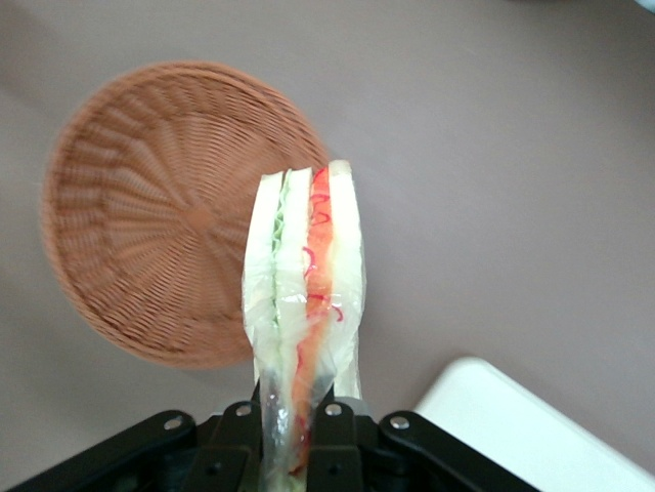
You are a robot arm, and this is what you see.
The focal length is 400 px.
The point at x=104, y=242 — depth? 17 in
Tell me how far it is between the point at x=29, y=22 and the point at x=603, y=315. 27 in
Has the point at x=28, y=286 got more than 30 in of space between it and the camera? No
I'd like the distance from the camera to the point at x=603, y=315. 17 in
